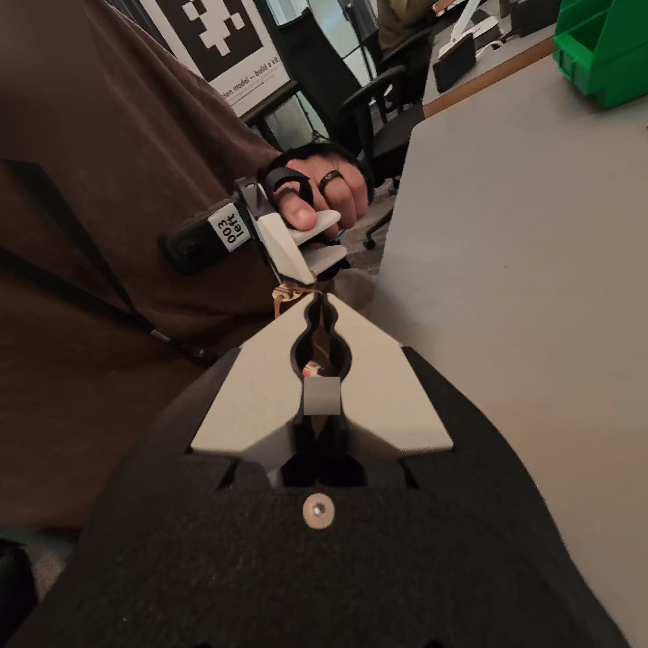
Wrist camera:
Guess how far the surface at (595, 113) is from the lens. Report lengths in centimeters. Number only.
32.4

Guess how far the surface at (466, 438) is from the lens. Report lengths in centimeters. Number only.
6.6

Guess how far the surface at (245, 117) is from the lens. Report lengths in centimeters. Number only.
55.0

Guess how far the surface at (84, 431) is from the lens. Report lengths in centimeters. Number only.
20.9

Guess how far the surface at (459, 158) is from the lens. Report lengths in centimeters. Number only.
42.6

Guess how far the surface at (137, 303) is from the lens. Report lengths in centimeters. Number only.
25.0

